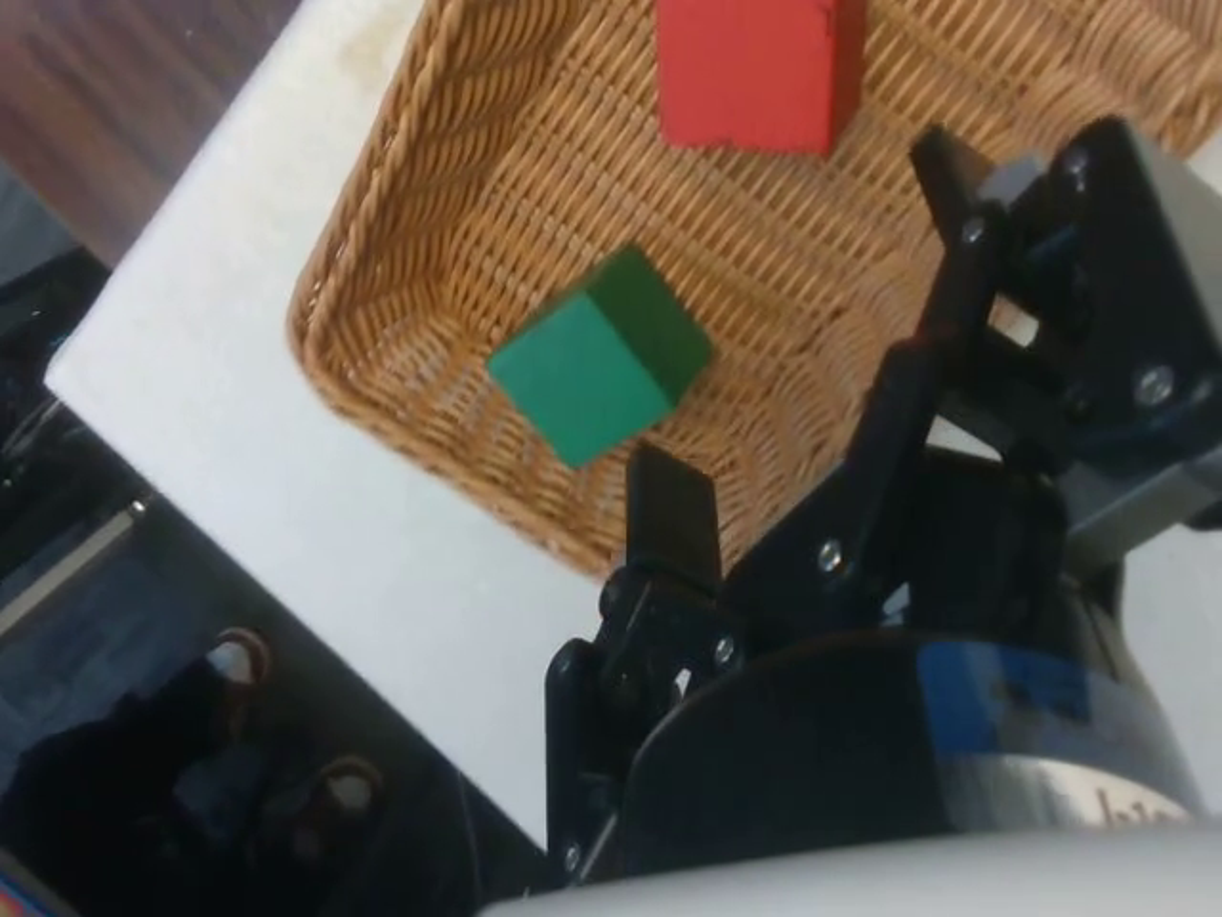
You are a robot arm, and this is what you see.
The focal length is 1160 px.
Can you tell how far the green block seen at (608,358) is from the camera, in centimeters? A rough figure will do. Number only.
38
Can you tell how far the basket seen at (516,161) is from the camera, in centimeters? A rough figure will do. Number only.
41
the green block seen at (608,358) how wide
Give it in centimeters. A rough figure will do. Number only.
7
